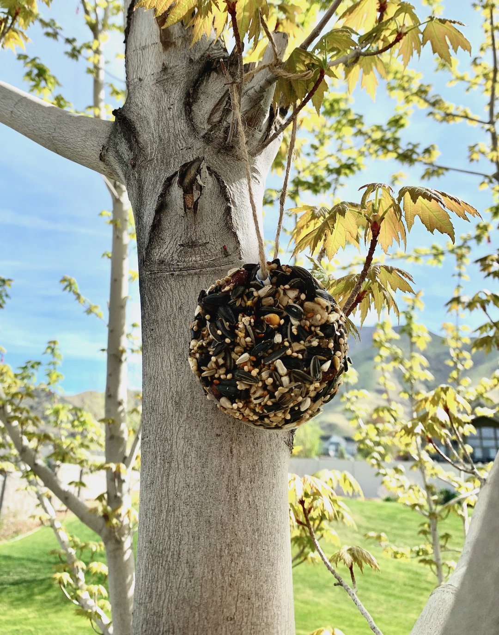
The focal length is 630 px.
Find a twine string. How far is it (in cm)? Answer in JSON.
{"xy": [248, 178], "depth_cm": 33.7}
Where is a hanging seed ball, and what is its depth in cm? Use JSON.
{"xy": [269, 346], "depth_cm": 32.7}
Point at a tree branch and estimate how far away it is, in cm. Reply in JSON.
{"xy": [263, 85], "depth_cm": 36.7}
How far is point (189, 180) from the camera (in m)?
0.37
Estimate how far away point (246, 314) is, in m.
0.33
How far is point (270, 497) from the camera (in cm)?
34.6
